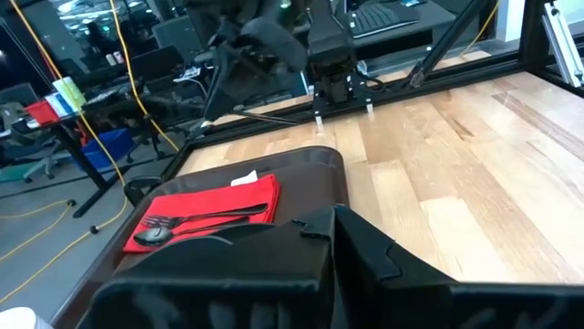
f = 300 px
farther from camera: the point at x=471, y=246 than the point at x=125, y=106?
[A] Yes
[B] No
B
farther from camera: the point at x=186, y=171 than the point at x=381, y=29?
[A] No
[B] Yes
A
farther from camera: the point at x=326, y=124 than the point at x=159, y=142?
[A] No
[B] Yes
A
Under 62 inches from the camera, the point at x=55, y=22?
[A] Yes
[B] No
B
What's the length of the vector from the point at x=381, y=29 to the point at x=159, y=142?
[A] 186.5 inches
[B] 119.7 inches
B
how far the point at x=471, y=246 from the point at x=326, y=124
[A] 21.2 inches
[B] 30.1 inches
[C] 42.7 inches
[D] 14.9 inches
D
